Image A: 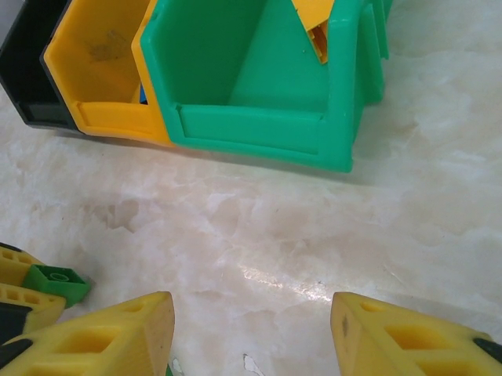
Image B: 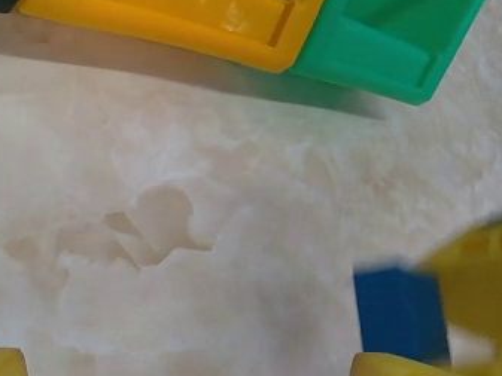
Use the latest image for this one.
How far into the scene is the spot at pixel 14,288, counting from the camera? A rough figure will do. 16 cm.
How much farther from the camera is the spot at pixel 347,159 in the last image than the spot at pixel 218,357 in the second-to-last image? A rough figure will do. 13 cm.
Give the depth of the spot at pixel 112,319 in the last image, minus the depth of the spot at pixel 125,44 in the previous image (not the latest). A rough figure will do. -10 cm.
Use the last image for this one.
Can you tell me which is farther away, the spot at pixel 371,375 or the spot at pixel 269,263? The spot at pixel 269,263.
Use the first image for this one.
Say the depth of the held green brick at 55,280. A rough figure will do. 23 cm.
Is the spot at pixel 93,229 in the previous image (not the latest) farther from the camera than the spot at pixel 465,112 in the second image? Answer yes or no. No.
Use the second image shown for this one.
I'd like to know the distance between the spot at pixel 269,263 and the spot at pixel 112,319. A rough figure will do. 8 cm.
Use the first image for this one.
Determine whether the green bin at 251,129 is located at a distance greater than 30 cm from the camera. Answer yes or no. No.
